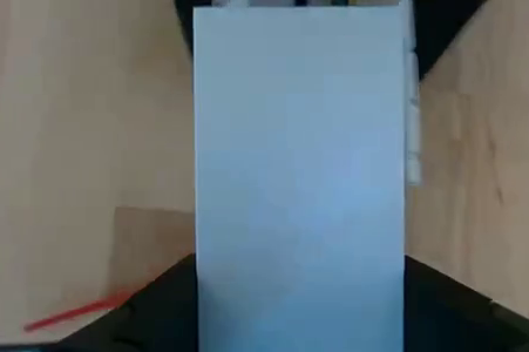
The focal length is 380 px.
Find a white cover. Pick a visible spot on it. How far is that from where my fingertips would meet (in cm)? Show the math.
Where the fingertips would meet: pixel (303, 277), depth ≈ 10.9 cm
White cover: pixel (300, 211), depth ≈ 8.7 cm
Ahead = object depth - fingertip depth = 8.7 - 10.9 = -2.2 cm
Right of the fingertips ≈ -0.3 cm
Down from the fingertips ≈ -1.9 cm
Straight-line distance = sqrt(ahead^2 + right^2 + down^2) = sqrt((-2.2)^2 + (-0.3)^2 + (-1.9)^2) = 2.9 cm
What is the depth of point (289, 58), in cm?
8.7
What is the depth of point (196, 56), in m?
0.086
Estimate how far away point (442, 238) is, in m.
0.140
